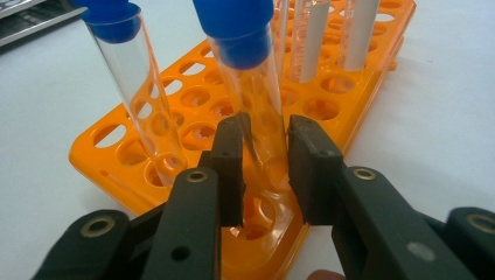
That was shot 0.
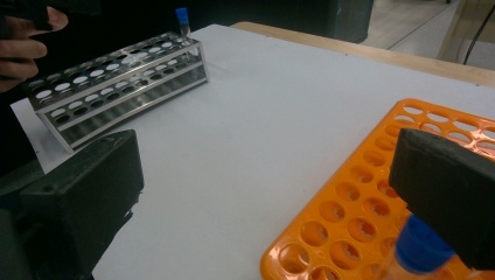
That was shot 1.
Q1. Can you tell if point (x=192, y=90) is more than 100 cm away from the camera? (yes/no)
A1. No

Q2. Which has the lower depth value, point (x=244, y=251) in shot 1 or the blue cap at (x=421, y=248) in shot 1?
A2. The blue cap at (x=421, y=248) in shot 1

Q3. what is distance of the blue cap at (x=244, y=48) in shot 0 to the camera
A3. 5.9 cm

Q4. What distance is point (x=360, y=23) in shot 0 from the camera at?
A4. 13.0 cm

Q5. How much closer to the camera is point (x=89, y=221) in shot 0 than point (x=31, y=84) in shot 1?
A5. 29.5 cm

